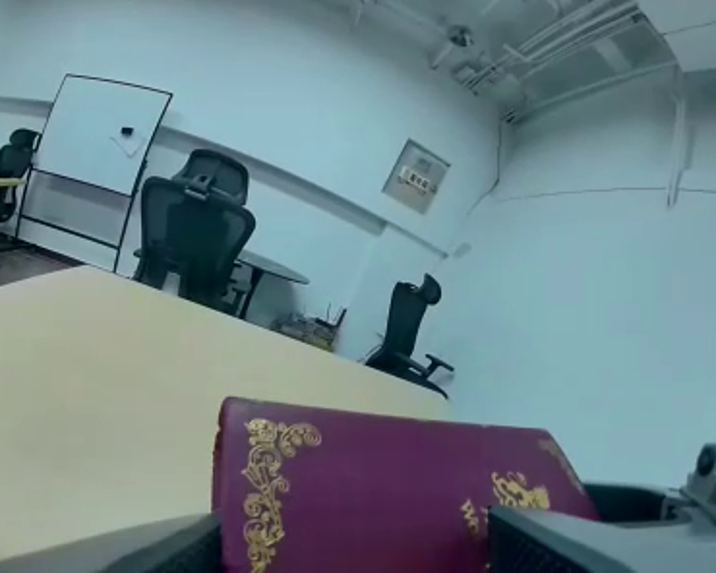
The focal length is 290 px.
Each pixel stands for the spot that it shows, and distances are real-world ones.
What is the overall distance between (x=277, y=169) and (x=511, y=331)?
2.28 m

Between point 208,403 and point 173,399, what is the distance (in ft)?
0.14

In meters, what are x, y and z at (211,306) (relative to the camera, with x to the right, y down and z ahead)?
(-0.702, 0.073, 1.334)

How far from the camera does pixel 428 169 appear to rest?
2673 millimetres

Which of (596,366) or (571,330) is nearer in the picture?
(596,366)

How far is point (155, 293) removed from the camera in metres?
0.59

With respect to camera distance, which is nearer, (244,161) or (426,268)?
(244,161)

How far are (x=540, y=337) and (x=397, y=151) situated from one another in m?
1.97

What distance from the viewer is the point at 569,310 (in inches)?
55.59

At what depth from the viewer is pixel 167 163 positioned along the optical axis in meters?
2.33

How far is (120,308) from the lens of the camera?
0.45 metres

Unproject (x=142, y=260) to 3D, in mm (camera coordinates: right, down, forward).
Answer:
(-982, -169, 1203)

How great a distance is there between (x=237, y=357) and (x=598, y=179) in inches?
87.35

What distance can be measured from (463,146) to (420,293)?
1.68m

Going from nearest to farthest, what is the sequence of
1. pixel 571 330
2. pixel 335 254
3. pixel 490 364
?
pixel 571 330 → pixel 490 364 → pixel 335 254

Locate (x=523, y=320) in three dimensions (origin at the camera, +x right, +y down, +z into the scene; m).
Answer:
(1.044, 0.173, 1.697)

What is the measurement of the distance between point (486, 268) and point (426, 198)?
87.9 centimetres

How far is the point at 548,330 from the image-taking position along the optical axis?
1489 mm

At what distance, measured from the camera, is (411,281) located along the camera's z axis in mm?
2827

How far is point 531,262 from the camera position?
1.86 meters

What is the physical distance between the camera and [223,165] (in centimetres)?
122.3

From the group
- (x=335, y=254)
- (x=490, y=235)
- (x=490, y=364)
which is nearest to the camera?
(x=490, y=364)

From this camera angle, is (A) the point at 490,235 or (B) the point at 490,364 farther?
(A) the point at 490,235
